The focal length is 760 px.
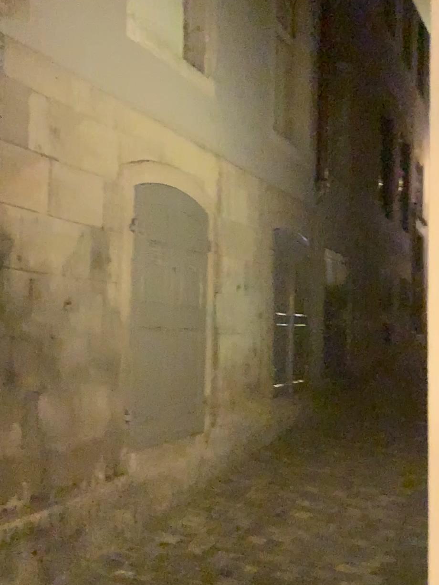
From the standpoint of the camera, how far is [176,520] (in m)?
5.00

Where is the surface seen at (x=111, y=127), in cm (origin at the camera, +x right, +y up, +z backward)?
(-63, 97, -451)

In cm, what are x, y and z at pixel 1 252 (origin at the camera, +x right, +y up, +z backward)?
(-100, 18, -355)

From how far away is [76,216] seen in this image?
4.17 m

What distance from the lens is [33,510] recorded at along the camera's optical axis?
3.81 meters

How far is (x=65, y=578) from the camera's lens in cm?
405

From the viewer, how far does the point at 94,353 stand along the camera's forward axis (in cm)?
434

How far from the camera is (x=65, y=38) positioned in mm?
4083

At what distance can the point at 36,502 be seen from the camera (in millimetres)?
3844

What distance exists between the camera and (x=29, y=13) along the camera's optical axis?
3766 mm

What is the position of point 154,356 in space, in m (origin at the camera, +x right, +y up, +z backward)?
(-0.42, -0.42, -4.99)

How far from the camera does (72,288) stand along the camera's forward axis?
13.6 feet
